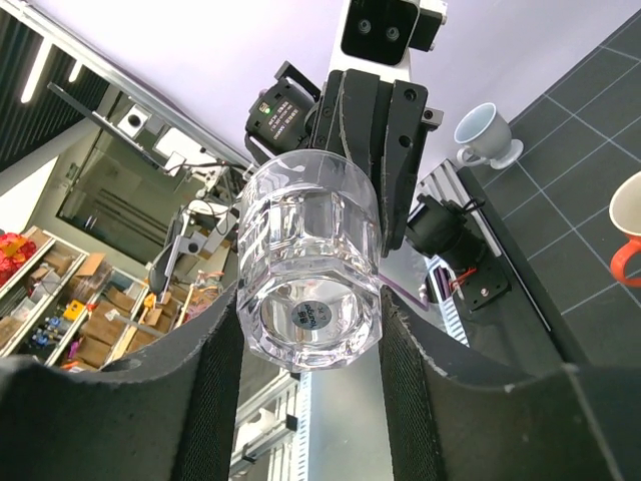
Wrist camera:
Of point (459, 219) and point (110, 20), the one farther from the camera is point (110, 20).
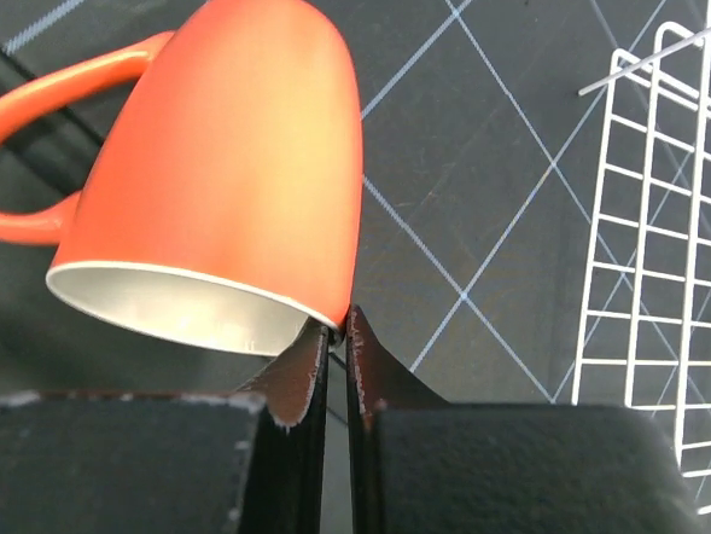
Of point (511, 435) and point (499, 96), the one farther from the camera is point (499, 96).
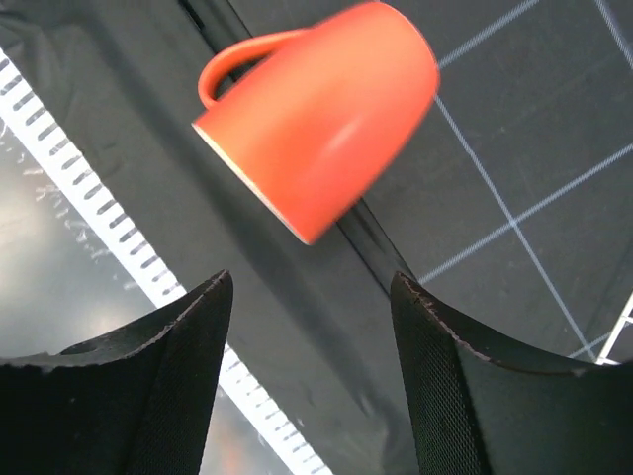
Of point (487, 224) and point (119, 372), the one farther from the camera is point (487, 224).
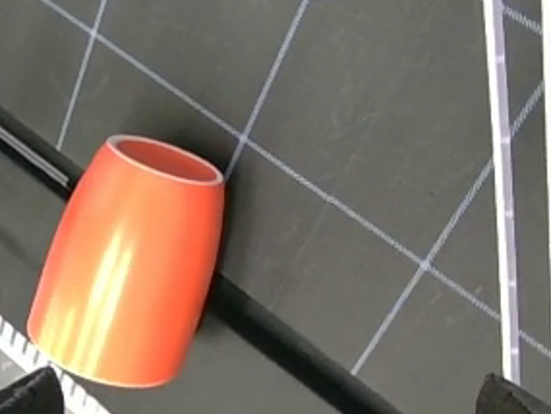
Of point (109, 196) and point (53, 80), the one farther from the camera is point (53, 80).
